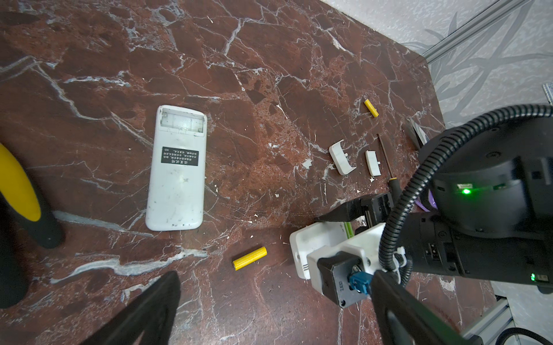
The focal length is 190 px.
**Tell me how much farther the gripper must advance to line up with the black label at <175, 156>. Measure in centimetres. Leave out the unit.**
14.0

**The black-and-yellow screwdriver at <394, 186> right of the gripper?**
yes

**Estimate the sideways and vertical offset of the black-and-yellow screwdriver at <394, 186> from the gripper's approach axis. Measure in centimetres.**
right by 25.0, then down by 11.5

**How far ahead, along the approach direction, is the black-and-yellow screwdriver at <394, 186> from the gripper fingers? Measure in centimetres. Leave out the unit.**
28.0

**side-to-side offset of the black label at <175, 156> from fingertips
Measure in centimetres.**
left by 10.8

